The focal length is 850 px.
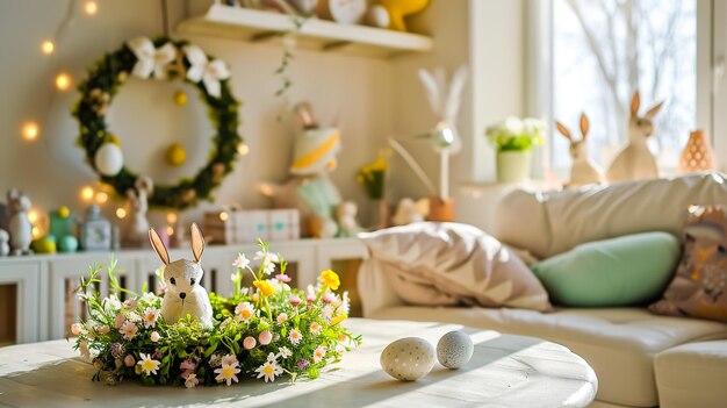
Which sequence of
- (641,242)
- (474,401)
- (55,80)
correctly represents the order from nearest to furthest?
(474,401)
(641,242)
(55,80)

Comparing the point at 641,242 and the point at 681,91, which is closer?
the point at 641,242

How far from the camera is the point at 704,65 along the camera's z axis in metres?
3.13

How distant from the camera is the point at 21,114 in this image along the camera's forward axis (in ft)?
9.95

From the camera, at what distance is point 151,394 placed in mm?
1386

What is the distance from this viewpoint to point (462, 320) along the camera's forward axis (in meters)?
2.56

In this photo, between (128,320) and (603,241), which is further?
(603,241)

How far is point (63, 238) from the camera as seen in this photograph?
2.88 m

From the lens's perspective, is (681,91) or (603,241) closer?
(603,241)

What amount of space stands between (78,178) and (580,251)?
1821 millimetres

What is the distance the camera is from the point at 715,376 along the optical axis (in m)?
1.96

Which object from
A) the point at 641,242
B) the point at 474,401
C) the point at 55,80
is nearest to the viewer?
the point at 474,401

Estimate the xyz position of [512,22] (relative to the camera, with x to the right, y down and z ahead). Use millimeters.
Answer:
(679, -825, 3854)

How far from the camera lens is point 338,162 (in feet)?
12.8

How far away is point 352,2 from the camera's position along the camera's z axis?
147 inches

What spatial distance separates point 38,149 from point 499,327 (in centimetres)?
177

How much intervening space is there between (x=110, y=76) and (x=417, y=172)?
1459 mm

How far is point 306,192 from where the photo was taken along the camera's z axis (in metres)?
3.57

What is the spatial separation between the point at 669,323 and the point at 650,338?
16 centimetres

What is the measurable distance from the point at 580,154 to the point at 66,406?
2320mm

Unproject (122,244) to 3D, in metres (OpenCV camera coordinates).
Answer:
(-0.89, 0.15, 3.13)

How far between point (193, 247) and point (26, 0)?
1954 millimetres

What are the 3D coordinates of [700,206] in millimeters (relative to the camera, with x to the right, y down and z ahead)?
(1031, 7, 2588)
